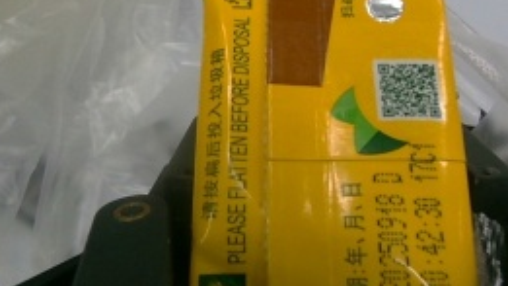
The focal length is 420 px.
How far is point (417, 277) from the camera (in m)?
0.066
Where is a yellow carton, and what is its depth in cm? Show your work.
Position in the image: (333, 257)
Endpoints: (196, 161), (461, 154)
Span in pixels = √((461 − 196)² + (161 − 154)²) = 265 px
Physical span ≈ 4.5 cm
Depth = focal length × physical span / span in pixels = 420 × 4.5 / 265 = 7.1 cm
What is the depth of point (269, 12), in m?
0.078
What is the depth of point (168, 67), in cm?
18.9
